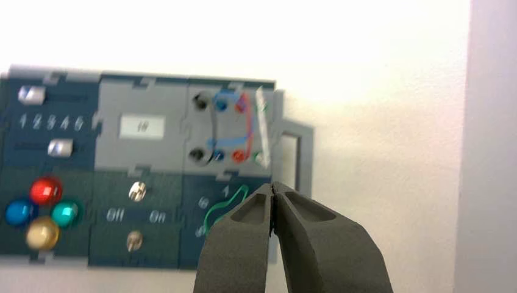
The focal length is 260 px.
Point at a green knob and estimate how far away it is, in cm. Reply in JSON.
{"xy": [65, 210], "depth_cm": 28.0}
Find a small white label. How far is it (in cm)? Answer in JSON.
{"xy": [141, 126], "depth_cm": 29.6}
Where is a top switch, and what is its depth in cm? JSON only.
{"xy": [31, 94], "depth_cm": 28.1}
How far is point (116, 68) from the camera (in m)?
0.378
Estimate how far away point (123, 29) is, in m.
0.380
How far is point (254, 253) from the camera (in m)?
0.071
